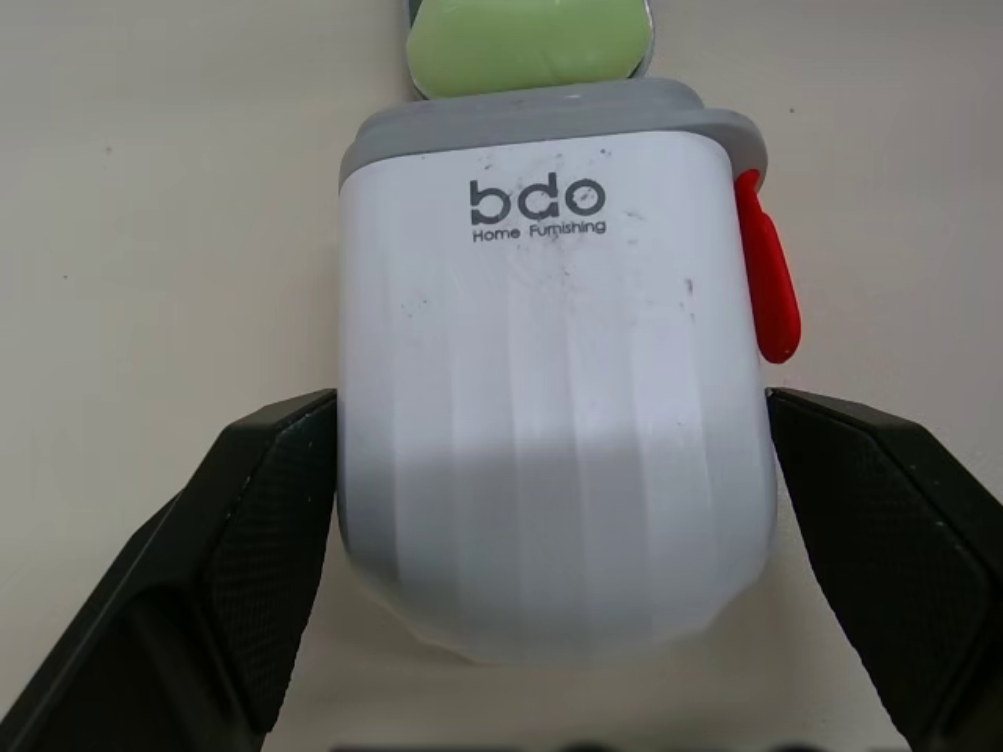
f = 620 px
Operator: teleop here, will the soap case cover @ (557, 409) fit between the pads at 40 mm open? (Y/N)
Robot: N.
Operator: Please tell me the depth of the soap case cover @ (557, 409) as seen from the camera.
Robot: ~78 mm.
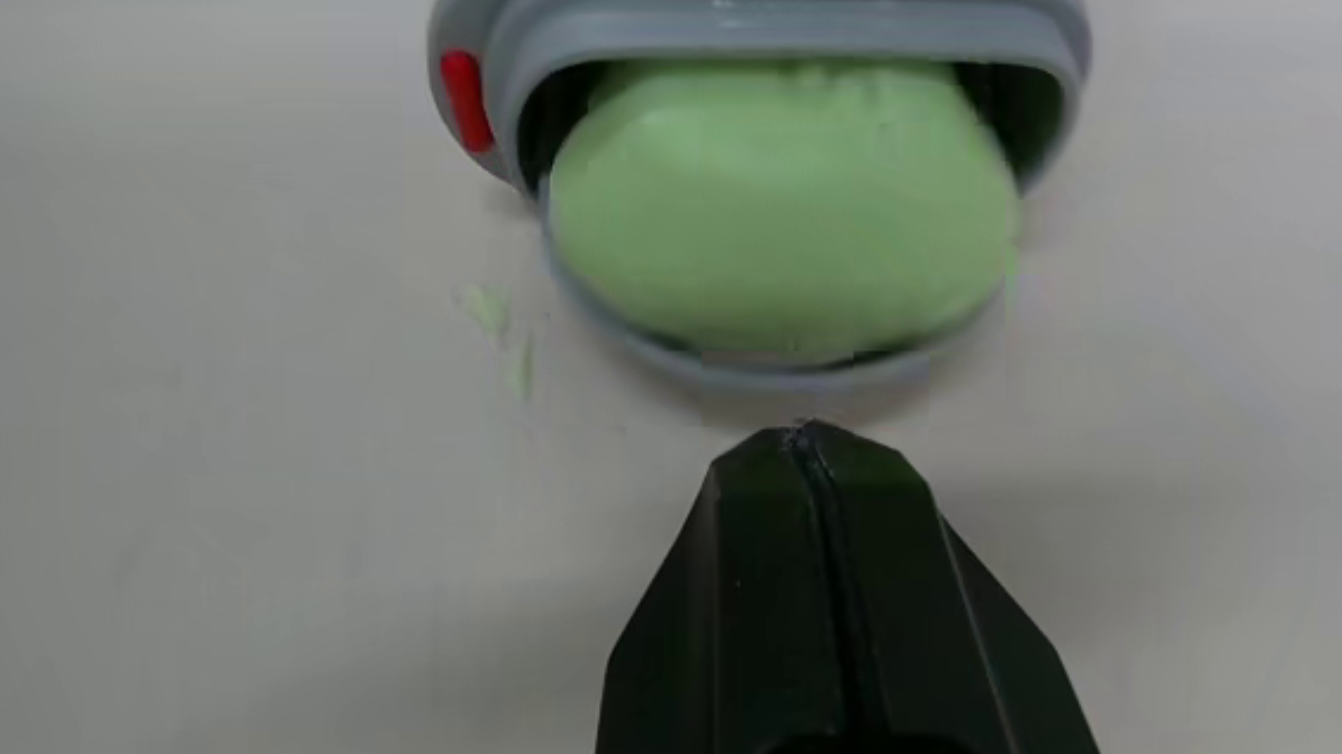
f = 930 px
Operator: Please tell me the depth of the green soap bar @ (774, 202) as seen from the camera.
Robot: ~94 mm.
